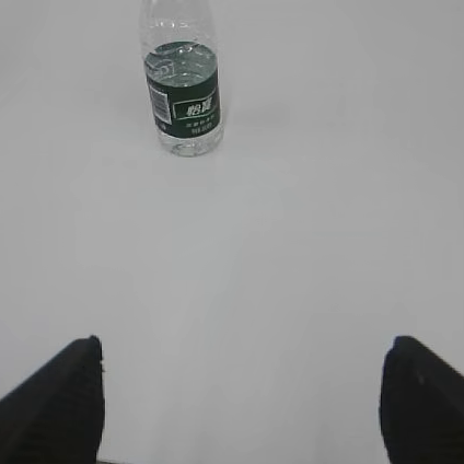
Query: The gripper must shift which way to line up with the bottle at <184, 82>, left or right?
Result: Left
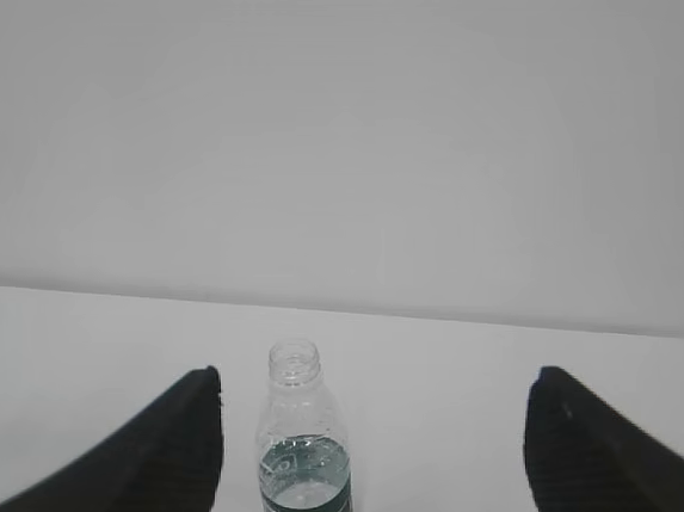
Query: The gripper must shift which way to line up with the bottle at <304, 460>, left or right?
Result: Left
